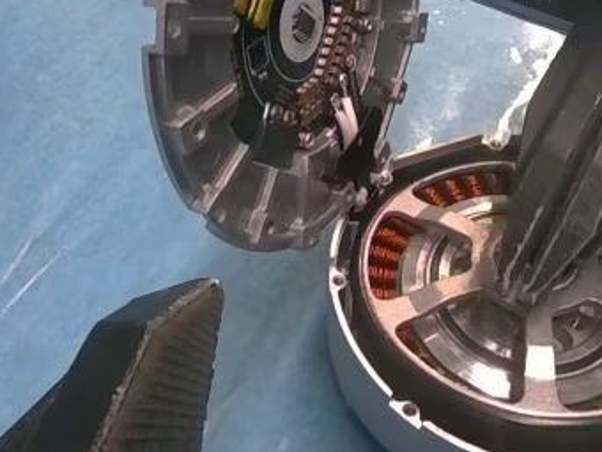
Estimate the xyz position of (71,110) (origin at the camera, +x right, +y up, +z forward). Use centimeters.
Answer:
(-7.6, 3.8, 23.7)

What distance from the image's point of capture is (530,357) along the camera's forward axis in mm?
149

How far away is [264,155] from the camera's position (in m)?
0.14

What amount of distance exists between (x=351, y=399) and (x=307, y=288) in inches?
1.65

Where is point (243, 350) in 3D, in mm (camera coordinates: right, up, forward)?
(-15, -33, 181)

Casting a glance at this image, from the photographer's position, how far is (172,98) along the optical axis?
0.11 m

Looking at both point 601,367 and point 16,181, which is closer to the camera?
point 601,367

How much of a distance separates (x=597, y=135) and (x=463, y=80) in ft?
0.38

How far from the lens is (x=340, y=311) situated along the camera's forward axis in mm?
152

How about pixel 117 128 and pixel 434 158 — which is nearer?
pixel 434 158

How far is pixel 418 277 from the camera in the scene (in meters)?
0.16

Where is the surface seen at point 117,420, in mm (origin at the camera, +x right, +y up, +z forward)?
(-18, -19, 68)

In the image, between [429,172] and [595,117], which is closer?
[595,117]

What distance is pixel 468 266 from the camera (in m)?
0.17

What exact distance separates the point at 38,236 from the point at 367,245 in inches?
3.86

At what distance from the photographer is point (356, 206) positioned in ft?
0.56

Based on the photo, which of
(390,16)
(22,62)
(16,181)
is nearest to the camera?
(390,16)

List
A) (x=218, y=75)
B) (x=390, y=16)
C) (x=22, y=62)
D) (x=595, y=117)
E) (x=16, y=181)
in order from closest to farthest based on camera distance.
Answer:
(x=218, y=75) < (x=595, y=117) < (x=390, y=16) < (x=16, y=181) < (x=22, y=62)

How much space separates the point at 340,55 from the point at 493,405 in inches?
3.28

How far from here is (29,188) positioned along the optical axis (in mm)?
214

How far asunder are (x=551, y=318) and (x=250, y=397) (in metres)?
0.07

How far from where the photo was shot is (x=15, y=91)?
9.54 inches

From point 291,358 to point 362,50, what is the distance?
0.261ft
